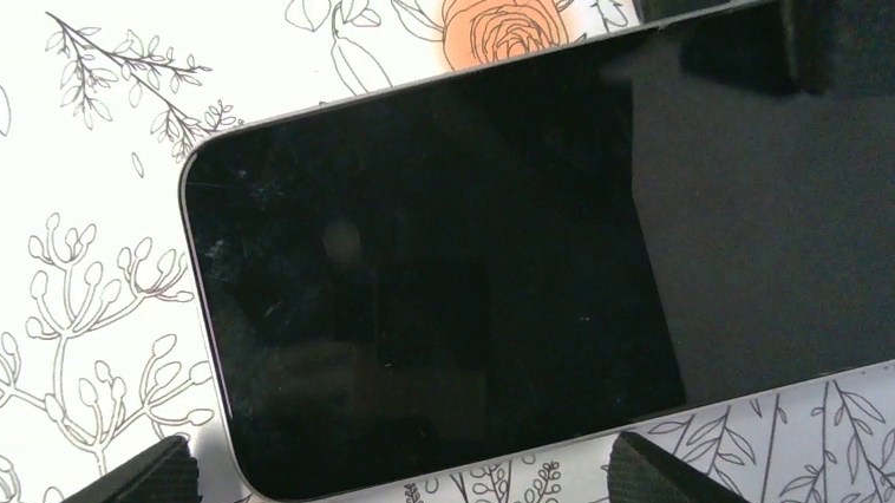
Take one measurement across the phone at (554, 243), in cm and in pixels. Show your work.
Physical size ≈ 7.1 cm
Edge pixels: (510, 62), (601, 433)
Apparent size = sqrt((601 - 510)^2 + (433 - 62)^2) = 382 px
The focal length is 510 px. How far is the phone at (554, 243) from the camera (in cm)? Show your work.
Depth = focal length * physical size / apparent size = 510 * 7.1 / 382 = 9.5 cm
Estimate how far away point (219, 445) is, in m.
0.10
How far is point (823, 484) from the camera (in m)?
0.10
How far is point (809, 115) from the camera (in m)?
0.10
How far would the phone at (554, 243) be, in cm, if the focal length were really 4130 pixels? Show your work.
Depth = focal length * physical size / apparent size = 4130 * 7.1 / 382 = 76.8 cm
